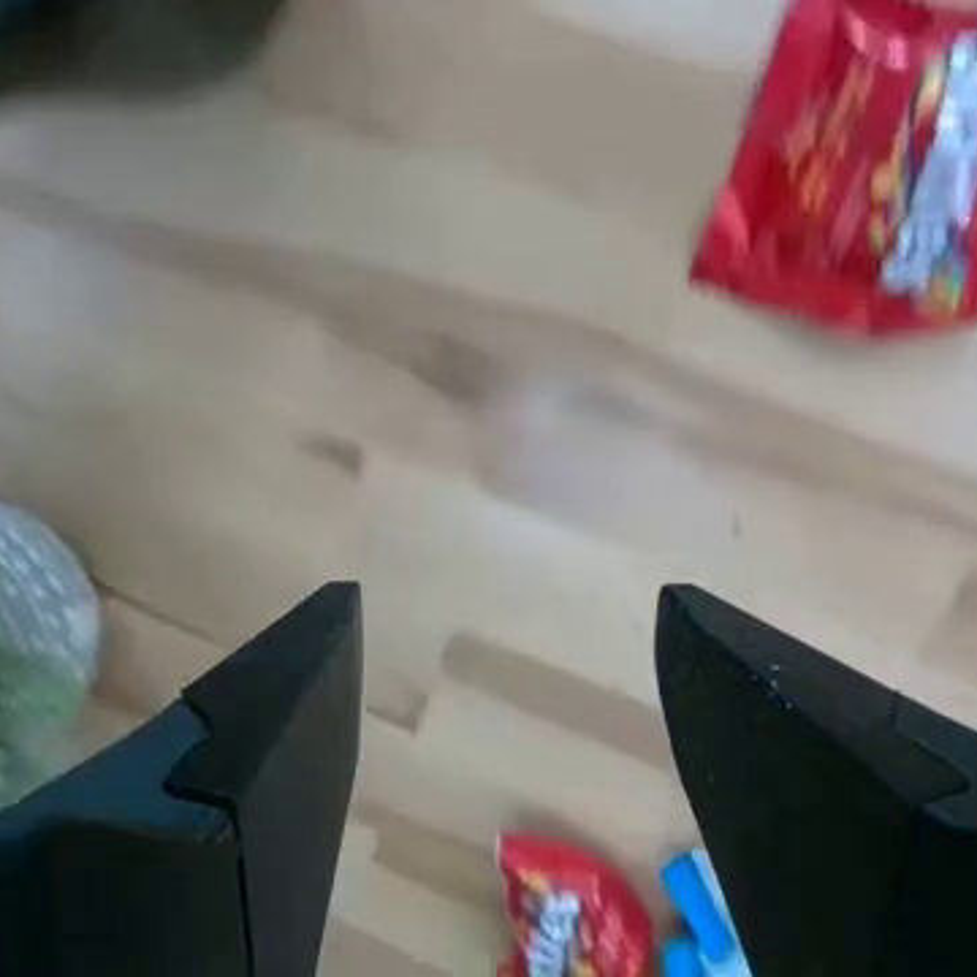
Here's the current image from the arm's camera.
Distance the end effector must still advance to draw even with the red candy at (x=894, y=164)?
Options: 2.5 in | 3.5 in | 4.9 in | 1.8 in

4.9 in

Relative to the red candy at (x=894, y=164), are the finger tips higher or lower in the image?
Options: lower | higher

lower

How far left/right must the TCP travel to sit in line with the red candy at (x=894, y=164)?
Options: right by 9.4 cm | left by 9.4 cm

right by 9.4 cm

